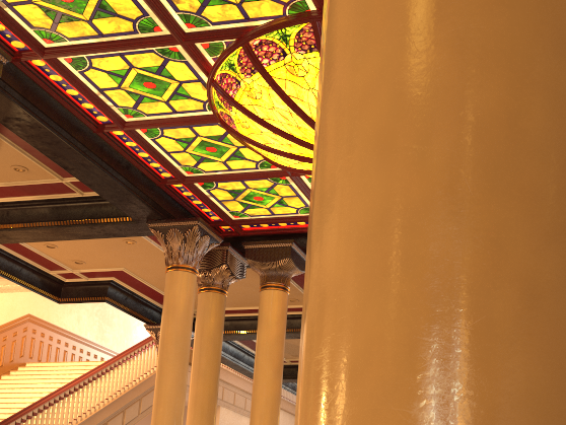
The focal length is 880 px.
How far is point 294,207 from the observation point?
1076cm

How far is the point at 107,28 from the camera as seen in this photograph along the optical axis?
7704 mm

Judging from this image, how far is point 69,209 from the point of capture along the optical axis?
11.2 metres

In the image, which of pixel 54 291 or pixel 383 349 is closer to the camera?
pixel 383 349

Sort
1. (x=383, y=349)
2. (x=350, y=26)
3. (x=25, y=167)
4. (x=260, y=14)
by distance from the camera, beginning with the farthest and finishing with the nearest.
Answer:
(x=25, y=167)
(x=260, y=14)
(x=350, y=26)
(x=383, y=349)

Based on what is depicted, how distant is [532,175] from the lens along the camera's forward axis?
2.40 feet

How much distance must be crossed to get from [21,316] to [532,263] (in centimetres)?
2147

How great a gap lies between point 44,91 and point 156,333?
7.21 meters

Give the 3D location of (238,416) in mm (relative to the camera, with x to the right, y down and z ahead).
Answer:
(-1122, 5168, 22496)

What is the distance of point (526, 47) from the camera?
773 mm

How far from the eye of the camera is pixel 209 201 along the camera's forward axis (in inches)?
423

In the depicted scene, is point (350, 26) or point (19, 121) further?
point (19, 121)

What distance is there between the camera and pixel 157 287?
1430 centimetres

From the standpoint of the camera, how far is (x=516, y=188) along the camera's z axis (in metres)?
0.73

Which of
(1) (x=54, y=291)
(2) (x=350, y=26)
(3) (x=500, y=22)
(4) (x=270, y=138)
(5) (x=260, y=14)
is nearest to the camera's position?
(3) (x=500, y=22)

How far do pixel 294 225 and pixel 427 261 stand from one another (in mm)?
10582

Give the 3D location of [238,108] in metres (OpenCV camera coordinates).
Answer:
(-0.37, -0.87, 8.04)

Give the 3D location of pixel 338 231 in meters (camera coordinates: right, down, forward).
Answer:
(0.05, 0.02, 0.80)

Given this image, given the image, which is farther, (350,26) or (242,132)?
(242,132)

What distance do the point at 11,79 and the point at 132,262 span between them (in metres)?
5.24

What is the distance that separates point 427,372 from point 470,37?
0.97 feet

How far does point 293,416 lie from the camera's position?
85.7ft

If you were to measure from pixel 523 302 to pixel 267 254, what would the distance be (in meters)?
10.4
